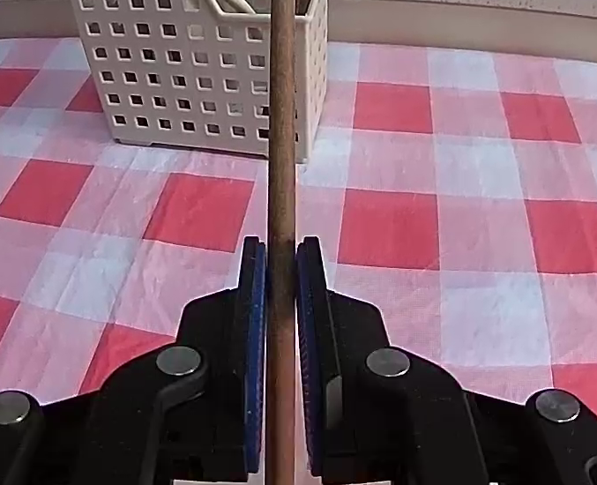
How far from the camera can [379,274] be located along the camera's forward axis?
0.293m

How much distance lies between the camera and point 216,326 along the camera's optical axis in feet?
0.306

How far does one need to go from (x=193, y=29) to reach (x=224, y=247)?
124 mm

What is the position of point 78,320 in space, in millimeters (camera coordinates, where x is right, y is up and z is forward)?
(-117, -46, 275)

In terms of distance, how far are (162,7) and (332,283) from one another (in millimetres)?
177

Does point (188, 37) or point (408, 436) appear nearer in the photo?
point (408, 436)

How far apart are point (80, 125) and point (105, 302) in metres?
0.169

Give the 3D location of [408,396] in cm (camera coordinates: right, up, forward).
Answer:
(1.6, -2.3, 7.5)

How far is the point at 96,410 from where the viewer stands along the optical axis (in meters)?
0.071

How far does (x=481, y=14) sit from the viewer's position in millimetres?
394

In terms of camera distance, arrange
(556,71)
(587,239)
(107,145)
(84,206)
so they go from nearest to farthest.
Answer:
(587,239)
(84,206)
(107,145)
(556,71)

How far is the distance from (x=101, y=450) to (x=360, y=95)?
1.198 feet

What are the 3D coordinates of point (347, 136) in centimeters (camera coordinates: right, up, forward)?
(3.3, 7.2, 36.6)

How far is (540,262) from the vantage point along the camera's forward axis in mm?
291

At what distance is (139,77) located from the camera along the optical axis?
31.5 cm

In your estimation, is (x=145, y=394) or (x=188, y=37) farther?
(x=188, y=37)

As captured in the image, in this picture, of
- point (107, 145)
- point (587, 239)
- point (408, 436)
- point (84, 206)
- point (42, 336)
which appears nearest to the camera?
point (408, 436)

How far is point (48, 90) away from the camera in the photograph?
416mm

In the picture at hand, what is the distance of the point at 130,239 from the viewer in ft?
1.025

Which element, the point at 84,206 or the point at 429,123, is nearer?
the point at 84,206

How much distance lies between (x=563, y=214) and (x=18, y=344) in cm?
32.4

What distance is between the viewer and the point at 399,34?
0.424 metres
